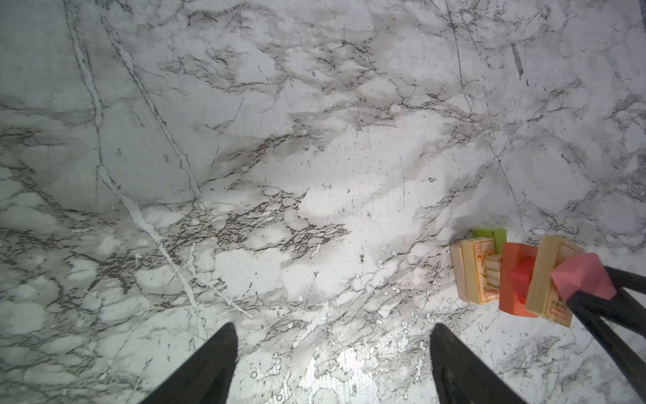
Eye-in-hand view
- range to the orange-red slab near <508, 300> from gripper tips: 7.7 inches
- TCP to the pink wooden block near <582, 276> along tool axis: 2.1 inches
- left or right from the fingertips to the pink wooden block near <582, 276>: Right
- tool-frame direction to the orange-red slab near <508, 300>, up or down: Down
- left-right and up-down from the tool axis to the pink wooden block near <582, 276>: Right by 6.8 inches / down by 0.8 inches
